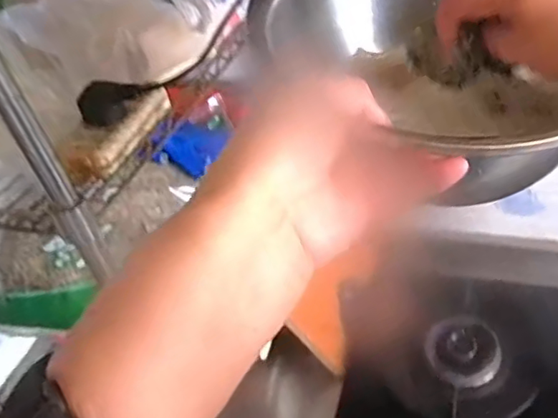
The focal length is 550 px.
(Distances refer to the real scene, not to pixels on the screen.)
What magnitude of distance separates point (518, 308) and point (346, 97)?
67.3 centimetres

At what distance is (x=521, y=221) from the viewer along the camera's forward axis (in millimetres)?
905

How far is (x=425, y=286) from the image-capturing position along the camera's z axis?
3.173 feet

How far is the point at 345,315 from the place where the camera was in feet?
2.965

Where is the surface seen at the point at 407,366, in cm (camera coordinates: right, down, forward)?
(19.6, 23.8, 79.8)

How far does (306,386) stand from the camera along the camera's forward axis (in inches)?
39.43

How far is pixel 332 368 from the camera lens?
2.791 ft

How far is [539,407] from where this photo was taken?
0.722 meters

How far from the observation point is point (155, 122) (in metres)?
0.581

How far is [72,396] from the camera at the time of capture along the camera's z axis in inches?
8.32

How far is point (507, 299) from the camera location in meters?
0.817

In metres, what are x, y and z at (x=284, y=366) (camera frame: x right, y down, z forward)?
(0.021, 0.278, 0.991)

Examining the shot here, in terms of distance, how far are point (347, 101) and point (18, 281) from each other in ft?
1.909

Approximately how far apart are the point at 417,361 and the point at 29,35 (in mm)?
617

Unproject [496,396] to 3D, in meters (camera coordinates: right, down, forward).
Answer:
(0.317, 0.275, 0.743)

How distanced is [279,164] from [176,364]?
0.085 m
